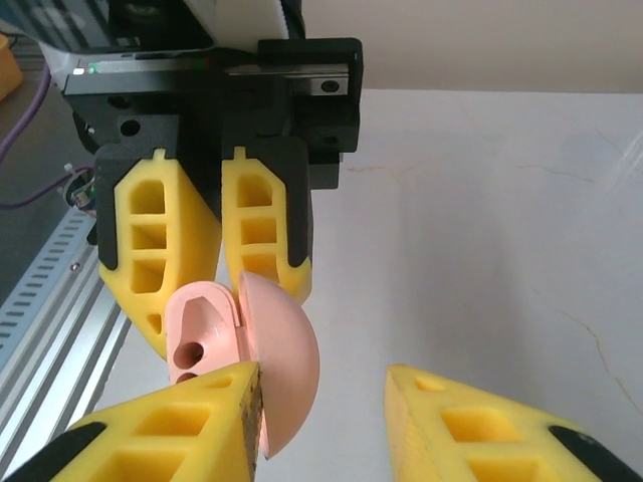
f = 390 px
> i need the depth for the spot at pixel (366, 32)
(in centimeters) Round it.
About 62 centimeters
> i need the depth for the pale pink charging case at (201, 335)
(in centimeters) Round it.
About 11 centimeters
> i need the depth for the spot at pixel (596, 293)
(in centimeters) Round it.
About 36 centimeters
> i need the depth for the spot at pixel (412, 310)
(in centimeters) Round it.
About 36 centimeters
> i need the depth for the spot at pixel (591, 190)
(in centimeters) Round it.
About 45 centimeters
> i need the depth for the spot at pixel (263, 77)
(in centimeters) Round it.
About 12 centimeters
